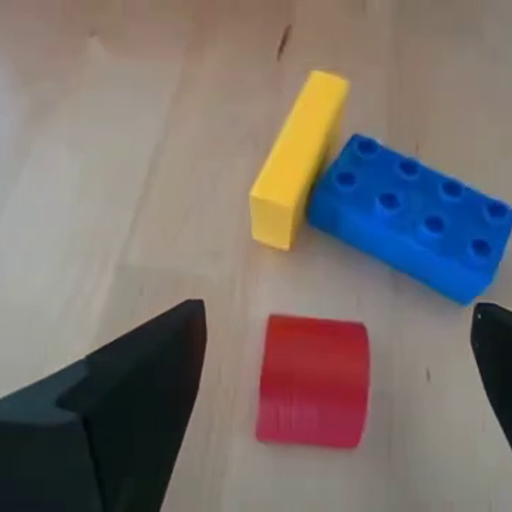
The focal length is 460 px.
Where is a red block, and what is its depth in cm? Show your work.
Location: (316, 380)
Edges: (259, 377), (368, 387)
Size in pixels = √((368 - 259)² + (387 - 377)²) = 109 px
True size ≈ 3.1 cm
Distance = focal length × true size / size in pixels = 460 × 3.1 / 109 = 13.1 cm
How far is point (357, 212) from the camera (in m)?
0.155
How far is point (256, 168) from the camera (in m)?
0.185
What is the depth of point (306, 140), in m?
0.163
